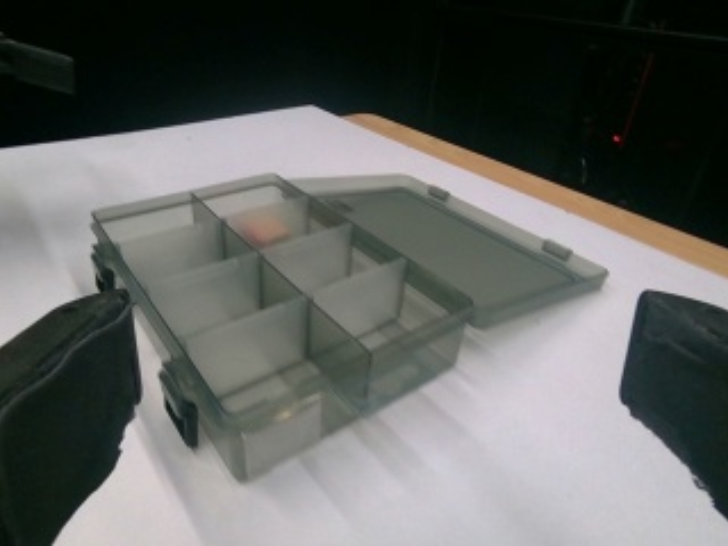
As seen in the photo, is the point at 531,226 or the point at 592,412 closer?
the point at 592,412

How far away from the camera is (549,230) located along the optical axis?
0.412 metres

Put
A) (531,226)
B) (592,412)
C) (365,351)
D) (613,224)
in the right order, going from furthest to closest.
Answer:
(613,224) > (531,226) > (592,412) > (365,351)

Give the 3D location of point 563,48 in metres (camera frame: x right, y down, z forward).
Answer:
(0.525, -0.593, 1.332)

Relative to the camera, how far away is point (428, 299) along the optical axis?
0.264 meters

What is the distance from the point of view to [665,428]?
81 millimetres

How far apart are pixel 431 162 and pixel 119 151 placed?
0.326m

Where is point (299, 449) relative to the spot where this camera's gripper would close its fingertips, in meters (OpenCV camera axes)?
(-0.030, 0.068, 0.093)

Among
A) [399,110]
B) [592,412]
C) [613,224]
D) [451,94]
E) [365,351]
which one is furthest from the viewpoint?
[451,94]

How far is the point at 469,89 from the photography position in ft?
4.887

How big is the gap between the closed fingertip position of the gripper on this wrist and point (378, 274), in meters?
0.147

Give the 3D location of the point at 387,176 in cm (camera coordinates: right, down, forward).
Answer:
(2.1, -8.6, 44.2)

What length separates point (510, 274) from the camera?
1.117 feet

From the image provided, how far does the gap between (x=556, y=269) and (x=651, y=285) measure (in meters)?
0.068

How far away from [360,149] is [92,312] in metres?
0.498

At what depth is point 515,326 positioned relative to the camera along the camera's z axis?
0.977ft

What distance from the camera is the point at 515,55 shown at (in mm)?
1391

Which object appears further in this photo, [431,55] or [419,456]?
[431,55]

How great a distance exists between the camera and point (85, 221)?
1.210ft

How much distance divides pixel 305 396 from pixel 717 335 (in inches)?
5.48

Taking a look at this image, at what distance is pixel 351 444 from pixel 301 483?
0.029m

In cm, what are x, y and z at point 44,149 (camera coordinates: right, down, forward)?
(-33.0, -12.8, 48.9)

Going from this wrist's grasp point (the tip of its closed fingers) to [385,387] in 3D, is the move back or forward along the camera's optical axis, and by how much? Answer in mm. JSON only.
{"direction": "forward", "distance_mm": 112}

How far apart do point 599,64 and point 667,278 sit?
53.17 inches

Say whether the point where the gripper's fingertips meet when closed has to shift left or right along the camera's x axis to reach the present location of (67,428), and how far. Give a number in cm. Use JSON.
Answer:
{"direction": "left", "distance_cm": 4.2}

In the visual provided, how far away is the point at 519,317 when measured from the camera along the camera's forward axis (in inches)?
10.95
